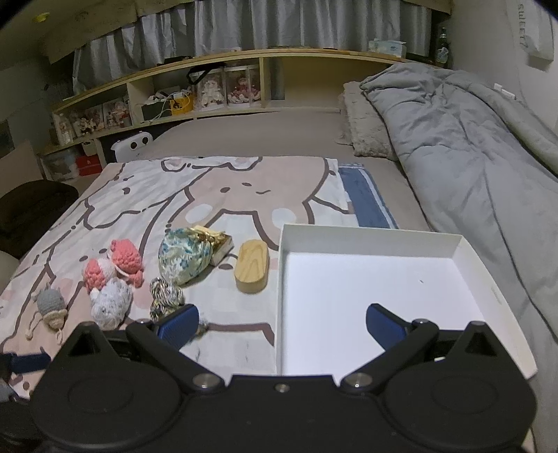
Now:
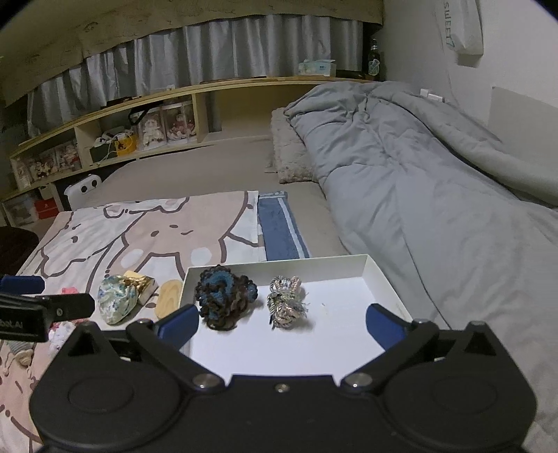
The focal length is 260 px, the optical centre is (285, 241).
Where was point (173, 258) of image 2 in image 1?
[250, 217]
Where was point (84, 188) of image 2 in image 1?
[133, 145]
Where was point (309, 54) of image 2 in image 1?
[378, 34]
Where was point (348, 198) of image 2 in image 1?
[437, 178]
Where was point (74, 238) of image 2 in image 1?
[126, 189]
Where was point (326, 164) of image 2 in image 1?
[410, 142]
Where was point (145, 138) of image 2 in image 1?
[204, 98]
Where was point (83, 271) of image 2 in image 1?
[137, 223]
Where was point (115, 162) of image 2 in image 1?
[169, 120]
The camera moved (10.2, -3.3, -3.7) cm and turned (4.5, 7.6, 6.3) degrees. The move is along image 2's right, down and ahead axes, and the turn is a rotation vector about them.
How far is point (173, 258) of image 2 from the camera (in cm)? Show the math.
Match in image 1: (250, 217)
Lens distortion: too large to triangulate
Estimated depth ≈ 50.3 cm
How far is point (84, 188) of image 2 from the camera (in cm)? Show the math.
Match in image 1: (133, 145)
Lens distortion: too large to triangulate
Estimated depth ≈ 99.4 cm
